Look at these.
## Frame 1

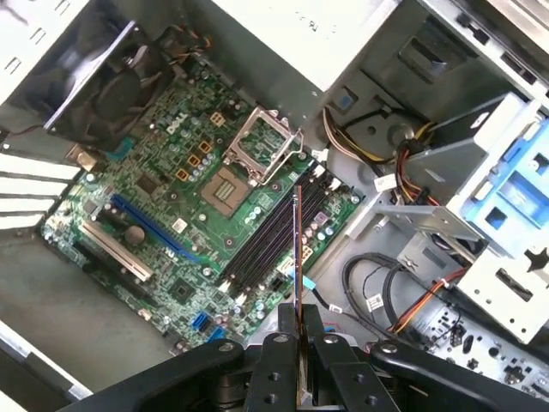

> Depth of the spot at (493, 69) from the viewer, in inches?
8.4
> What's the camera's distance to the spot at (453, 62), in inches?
8.5
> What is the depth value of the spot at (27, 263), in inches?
12.0
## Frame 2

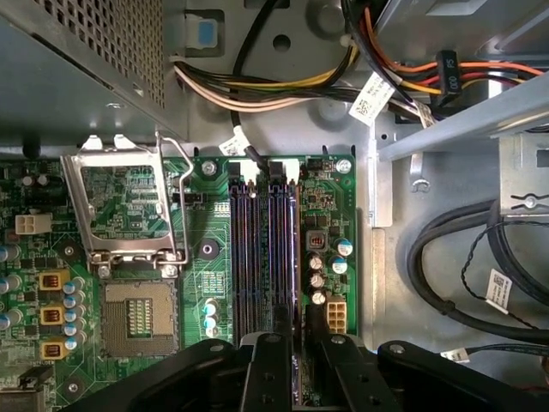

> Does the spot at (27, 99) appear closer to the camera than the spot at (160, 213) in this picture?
yes
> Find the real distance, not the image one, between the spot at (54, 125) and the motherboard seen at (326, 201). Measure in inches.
5.2
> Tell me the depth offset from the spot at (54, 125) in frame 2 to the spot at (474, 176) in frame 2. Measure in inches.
2.1
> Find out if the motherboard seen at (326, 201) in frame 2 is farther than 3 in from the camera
yes
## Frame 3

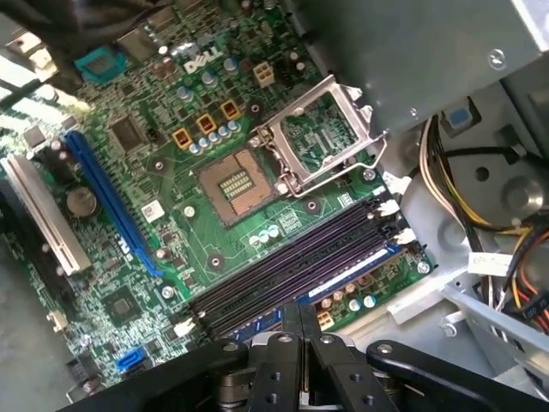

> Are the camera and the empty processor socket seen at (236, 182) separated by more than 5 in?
yes
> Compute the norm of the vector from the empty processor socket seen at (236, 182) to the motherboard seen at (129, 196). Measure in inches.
2.9
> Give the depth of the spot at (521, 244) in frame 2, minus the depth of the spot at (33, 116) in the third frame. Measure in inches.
-1.3
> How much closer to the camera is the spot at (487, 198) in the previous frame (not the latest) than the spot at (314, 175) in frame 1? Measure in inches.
5.9
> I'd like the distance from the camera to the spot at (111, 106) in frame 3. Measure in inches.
8.9
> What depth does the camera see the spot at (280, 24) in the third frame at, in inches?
8.7
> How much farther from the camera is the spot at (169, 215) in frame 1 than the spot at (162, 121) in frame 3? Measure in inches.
5.0
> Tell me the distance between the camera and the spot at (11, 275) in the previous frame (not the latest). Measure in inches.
7.1
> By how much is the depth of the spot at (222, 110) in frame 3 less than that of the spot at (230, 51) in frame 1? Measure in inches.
2.0
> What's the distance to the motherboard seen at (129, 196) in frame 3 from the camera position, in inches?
9.0
